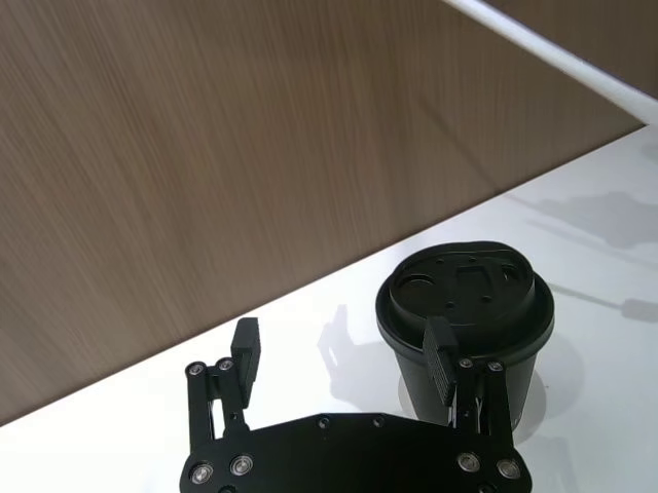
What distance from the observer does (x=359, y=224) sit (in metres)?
0.426

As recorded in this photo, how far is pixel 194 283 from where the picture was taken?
0.369 meters

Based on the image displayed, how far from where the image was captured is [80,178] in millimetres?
297

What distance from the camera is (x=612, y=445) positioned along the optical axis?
221 mm

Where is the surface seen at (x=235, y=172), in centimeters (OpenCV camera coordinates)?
(-7.9, -6.5, 34.7)

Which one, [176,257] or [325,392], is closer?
[325,392]

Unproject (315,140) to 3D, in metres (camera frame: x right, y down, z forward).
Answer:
(-0.012, -0.098, 0.367)

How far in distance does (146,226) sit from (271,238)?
11.1cm

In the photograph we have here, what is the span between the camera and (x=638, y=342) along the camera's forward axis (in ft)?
0.902

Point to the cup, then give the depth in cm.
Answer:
[465,296], 19.3 cm

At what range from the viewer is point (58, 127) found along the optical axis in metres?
0.280

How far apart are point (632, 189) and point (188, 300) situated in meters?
0.491

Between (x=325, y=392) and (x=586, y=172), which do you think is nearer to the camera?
(x=325, y=392)

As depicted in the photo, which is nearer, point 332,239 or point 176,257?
point 176,257

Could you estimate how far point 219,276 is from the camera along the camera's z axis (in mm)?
377

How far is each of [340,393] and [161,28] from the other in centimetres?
29.2

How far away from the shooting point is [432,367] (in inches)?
6.41

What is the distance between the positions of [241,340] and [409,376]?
0.089 meters
